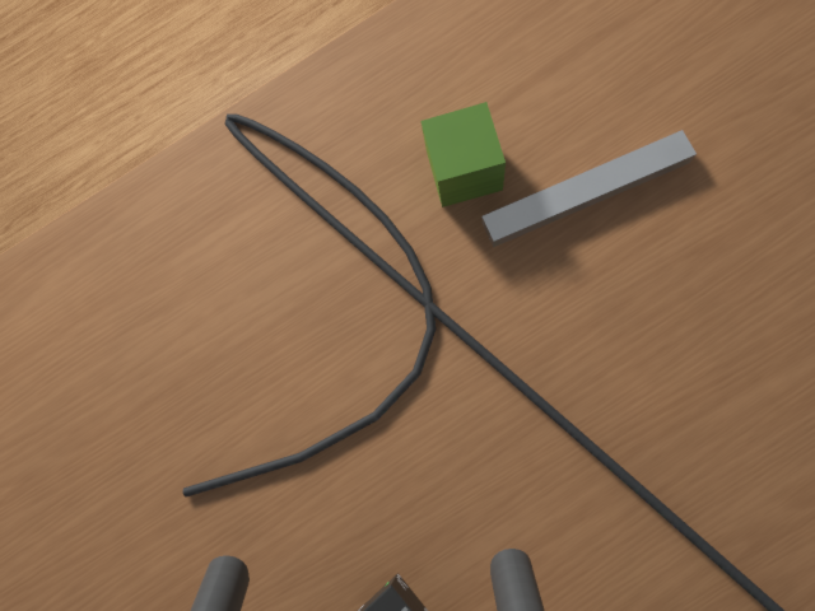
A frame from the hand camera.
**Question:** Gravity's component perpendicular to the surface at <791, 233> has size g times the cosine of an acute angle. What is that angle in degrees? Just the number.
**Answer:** 0

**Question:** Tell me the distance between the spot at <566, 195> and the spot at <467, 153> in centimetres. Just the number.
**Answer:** 6

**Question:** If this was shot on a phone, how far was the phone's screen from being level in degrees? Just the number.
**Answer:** 14

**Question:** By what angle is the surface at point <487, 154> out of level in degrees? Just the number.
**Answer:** 0

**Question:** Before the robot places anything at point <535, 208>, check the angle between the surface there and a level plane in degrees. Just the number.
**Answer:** 0

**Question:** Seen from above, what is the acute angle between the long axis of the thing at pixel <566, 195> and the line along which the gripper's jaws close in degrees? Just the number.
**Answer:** 21

